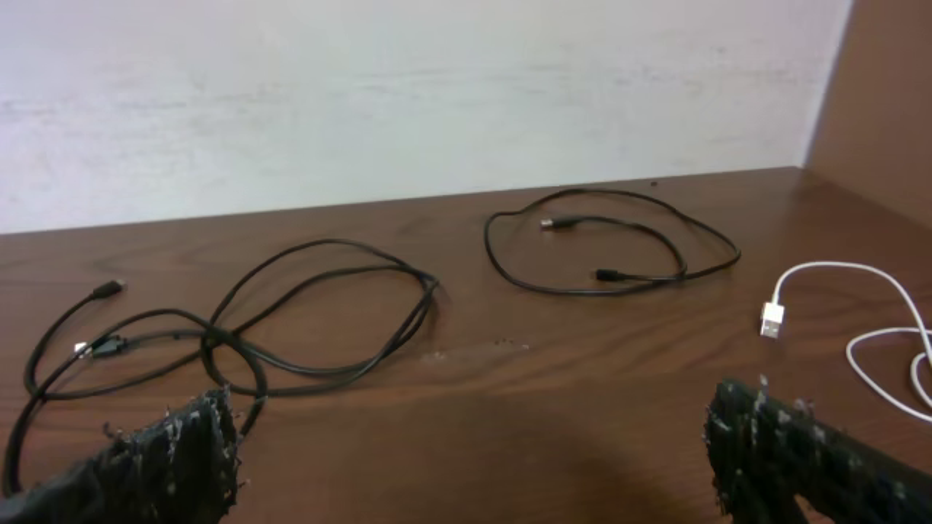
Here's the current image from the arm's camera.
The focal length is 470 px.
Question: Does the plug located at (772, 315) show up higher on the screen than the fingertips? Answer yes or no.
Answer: Yes.

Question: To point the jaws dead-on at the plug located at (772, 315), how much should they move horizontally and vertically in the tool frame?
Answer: Move the gripper 9.3 in to the right and 4.6 in down.

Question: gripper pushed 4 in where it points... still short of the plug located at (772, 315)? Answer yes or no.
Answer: Yes

